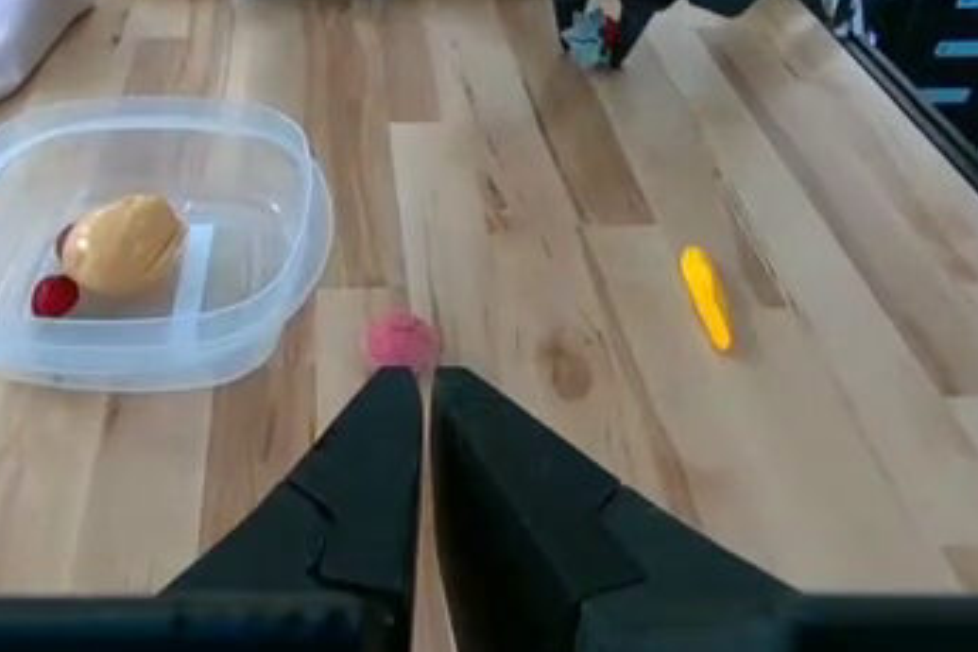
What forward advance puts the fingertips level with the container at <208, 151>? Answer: 401 millimetres.
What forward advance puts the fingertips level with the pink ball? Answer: 276 millimetres.
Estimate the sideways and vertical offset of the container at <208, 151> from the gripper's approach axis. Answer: Left 93 millimetres; down 64 millimetres.
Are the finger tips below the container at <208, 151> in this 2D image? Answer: Yes.
